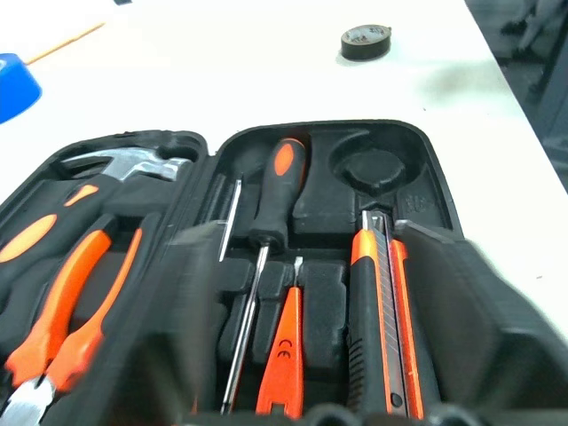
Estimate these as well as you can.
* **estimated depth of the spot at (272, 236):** 18.6 centimetres.
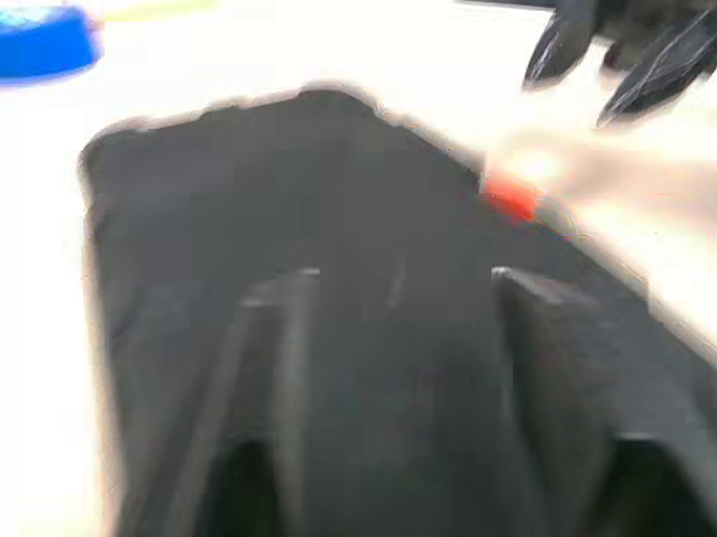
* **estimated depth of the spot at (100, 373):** 18.4 centimetres.
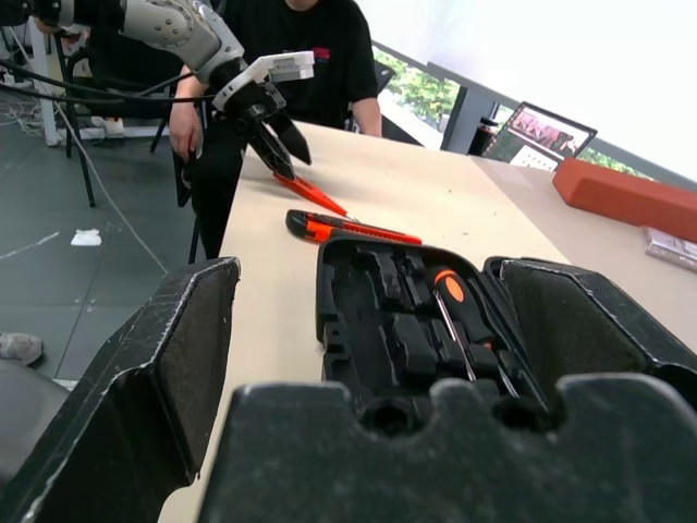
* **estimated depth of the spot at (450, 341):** 28.3 centimetres.
